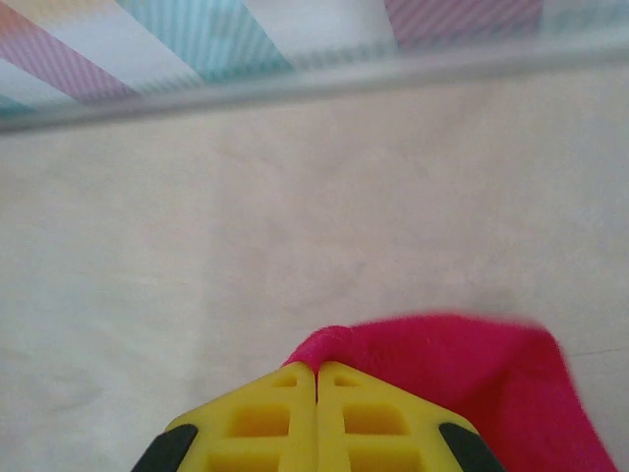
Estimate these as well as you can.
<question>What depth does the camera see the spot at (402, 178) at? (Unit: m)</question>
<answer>The depth is 0.242m.</answer>
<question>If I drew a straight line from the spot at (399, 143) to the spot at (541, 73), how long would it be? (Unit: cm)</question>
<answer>Just about 8.7cm.</answer>
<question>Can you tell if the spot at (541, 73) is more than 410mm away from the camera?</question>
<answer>nope</answer>
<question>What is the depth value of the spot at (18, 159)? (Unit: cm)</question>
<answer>That's 41.9cm.</answer>
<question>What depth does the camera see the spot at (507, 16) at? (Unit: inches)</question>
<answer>The camera is 9.1in from the spot at (507, 16).</answer>
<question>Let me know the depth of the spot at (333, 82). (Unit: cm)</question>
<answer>I'd say 27.9cm.</answer>
